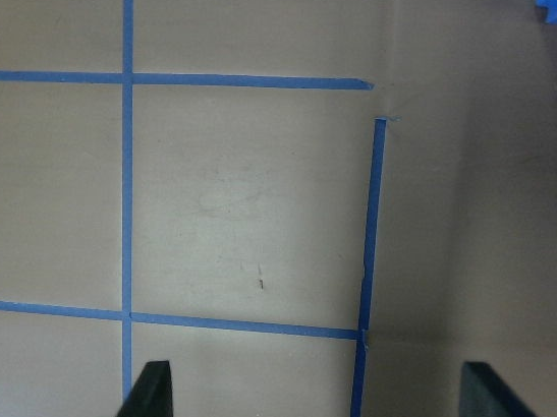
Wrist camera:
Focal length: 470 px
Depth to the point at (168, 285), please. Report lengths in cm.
About 47.4 centimeters.
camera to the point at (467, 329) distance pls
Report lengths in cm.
It's roughly 45.1 centimeters from the lens.
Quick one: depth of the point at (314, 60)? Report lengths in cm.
Approximately 43.5 centimeters.
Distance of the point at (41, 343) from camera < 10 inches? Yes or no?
No.
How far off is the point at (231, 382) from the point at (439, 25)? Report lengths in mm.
About 394 millimeters apart.
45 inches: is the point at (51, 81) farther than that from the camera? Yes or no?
No.
